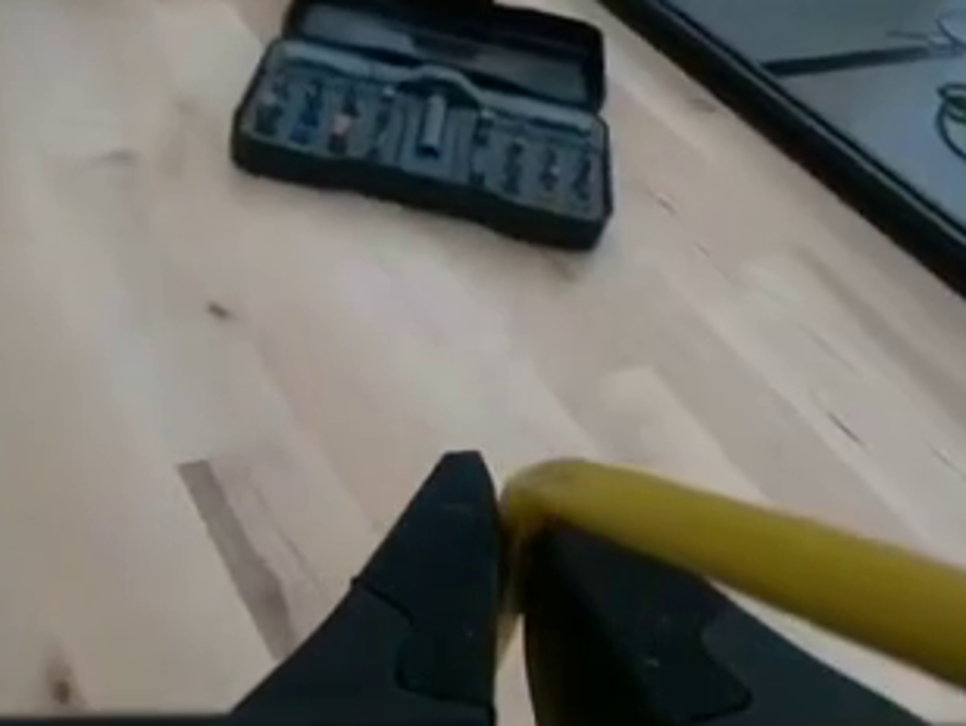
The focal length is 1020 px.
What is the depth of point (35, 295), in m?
0.337
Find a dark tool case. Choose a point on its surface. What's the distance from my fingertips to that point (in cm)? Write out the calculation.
Where the fingertips would meet: at (513, 503), depth ≈ 10.9 cm
Dark tool case: at (426, 89), depth ≈ 44.7 cm
Forward = object depth − fingertip depth = 44.7 − 10.9 = 33.8 cm
Right of the fingertips ≈ -0.6 cm
Down from the fingertips ≈ -12.5 cm
Distance = √(forward² + right² + down²) = √(33.8² + (-0.6)² + (-12.5)²) = 36.0 cm
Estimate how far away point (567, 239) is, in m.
0.412
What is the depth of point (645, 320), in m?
0.395
